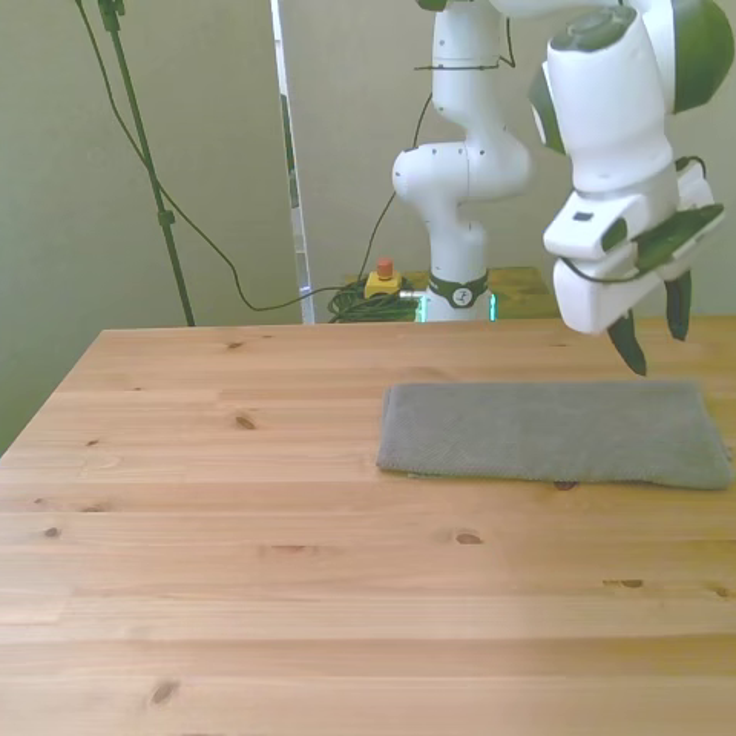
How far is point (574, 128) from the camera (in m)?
0.520
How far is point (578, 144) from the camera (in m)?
0.528
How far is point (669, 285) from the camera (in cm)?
63.9
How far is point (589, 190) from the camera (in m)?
0.548
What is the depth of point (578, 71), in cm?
48.9
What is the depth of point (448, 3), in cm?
85.9
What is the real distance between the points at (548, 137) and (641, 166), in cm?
10.1
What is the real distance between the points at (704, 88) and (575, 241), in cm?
19.1
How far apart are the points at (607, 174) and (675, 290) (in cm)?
17.8
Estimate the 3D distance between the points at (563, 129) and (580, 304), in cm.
15.5
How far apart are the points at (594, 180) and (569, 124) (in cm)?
5.3
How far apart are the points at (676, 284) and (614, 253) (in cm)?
12.7
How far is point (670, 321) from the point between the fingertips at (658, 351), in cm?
3.6
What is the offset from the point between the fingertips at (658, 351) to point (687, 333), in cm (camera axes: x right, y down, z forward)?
3.0, -2.0, -0.3
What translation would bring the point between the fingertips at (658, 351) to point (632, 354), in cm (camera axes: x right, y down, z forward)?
-4.0, 0.4, -2.7
